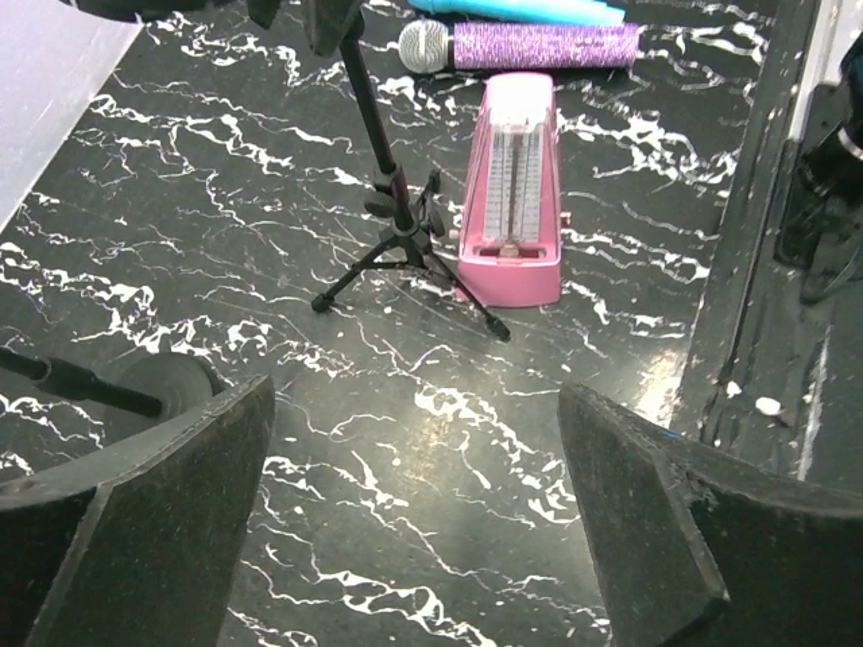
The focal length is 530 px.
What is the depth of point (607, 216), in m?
0.493
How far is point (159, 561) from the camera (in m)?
0.086
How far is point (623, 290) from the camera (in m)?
0.468
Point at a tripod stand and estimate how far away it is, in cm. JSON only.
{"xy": [414, 223], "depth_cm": 40.8}
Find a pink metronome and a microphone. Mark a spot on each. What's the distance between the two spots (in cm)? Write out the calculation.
Pink metronome: at (510, 219), depth ≈ 38.0 cm
Microphone: at (433, 47), depth ≈ 53.6 cm
Gap in the image plane ≈ 21.4 cm
Depth gap = 53.6 − 38.0 = 15.6 cm
Total distance = √(gap in the image plane² + depth gap²) = √(21.4² + 15.6²) = 26.5 cm
